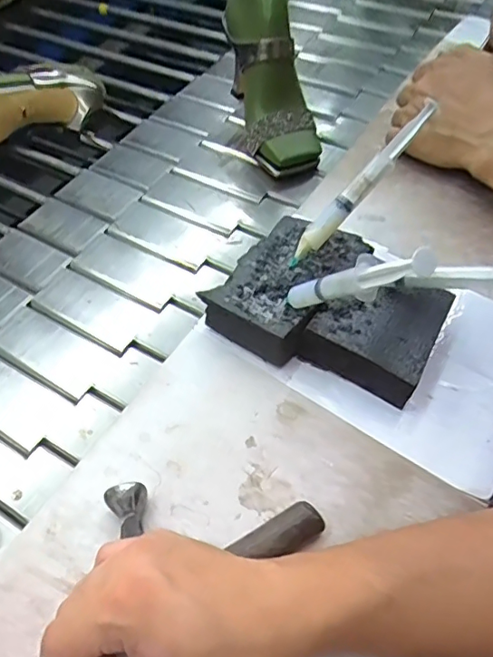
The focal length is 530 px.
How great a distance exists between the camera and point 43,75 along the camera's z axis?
0.722 meters

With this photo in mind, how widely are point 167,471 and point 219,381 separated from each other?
8.3 centimetres

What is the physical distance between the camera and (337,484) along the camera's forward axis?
35.9 cm

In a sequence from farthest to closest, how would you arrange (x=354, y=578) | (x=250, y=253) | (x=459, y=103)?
(x=459, y=103)
(x=250, y=253)
(x=354, y=578)

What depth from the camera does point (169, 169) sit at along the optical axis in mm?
693

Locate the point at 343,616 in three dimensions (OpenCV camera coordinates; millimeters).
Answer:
(46, 135, 239)

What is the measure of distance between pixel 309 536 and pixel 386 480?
0.232 ft

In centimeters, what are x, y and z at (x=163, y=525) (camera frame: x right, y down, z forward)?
(-5.5, 13.1, 33.6)

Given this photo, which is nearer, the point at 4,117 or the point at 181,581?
the point at 181,581

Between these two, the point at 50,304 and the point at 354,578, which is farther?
the point at 50,304

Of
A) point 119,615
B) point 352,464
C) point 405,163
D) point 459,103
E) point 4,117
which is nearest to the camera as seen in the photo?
point 119,615

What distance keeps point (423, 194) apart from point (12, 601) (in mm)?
511

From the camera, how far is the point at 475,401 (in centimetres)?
40.8

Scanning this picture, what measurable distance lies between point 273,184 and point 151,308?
232 millimetres

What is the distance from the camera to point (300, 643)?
230 millimetres

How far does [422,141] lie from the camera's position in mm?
561

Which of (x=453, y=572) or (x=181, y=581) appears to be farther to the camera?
(x=453, y=572)

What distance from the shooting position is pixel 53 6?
3.524 feet

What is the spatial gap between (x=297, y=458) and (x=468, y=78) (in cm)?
34.9

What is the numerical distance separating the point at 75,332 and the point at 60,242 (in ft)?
0.457

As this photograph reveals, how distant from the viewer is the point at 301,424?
0.388 meters

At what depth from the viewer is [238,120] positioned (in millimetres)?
760

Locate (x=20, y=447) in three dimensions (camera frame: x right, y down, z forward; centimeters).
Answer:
(-19.4, 10.1, 43.0)
